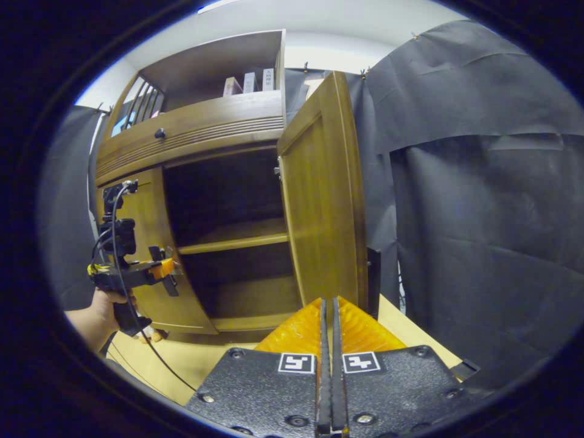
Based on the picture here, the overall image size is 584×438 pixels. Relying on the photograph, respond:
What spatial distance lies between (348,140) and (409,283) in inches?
40.15

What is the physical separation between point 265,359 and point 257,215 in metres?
0.622

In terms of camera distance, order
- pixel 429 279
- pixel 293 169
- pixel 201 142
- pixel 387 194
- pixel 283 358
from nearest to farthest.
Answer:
pixel 283 358 → pixel 293 169 → pixel 201 142 → pixel 429 279 → pixel 387 194

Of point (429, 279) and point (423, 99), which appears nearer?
point (423, 99)

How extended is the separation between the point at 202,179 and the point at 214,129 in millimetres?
319

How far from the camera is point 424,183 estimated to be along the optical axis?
1.908 feet

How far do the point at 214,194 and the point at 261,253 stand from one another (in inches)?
12.52

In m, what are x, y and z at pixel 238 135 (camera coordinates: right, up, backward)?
(-0.113, 0.186, -0.350)

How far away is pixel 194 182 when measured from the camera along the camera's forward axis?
24.43 inches

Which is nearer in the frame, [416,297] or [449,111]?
[449,111]

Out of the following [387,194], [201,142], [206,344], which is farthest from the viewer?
[387,194]

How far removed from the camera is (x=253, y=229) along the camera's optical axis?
1.693 feet

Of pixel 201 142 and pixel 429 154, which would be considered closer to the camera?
pixel 201 142

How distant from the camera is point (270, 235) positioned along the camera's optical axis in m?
0.422

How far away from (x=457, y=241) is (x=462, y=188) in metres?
0.204

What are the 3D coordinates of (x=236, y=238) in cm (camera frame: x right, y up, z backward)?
(-13.1, -4.9, -44.2)

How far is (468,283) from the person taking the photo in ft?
1.339

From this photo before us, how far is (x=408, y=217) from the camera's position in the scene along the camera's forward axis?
804mm

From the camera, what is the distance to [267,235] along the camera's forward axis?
1.398ft

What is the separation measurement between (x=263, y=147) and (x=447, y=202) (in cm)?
59.2

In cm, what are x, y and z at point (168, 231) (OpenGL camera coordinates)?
(-27.6, -2.8, -36.9)

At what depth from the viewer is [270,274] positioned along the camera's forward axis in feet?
2.551

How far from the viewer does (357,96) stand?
93.3 cm
